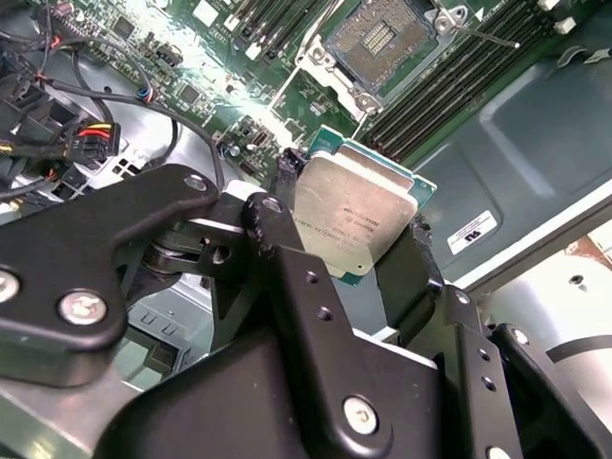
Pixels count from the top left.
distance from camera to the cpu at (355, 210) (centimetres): 14.4
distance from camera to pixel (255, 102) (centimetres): 31.4
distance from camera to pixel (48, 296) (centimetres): 6.3
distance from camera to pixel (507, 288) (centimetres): 40.3
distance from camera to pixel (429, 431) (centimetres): 7.4
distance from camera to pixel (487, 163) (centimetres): 26.7
